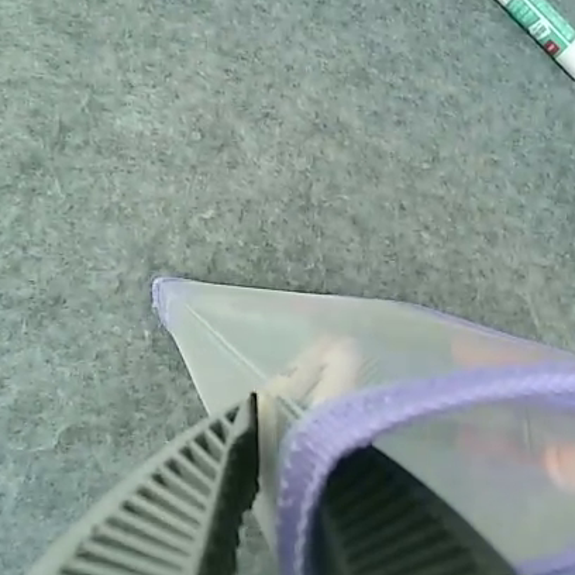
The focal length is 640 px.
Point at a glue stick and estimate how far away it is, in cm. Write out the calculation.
Position in the image: (544, 23)
Edges: (533, 38), (558, 13)
Apparent size = sqrt((558 - 533)**2 + (38 - 13)**2) = 35 px
Real size ~ 1.8 cm
Depth = focal length * real size / apparent size = 640 * 1.8 / 35 = 32.9 cm
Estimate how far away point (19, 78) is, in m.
0.26
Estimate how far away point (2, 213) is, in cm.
24.6
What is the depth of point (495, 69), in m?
0.34
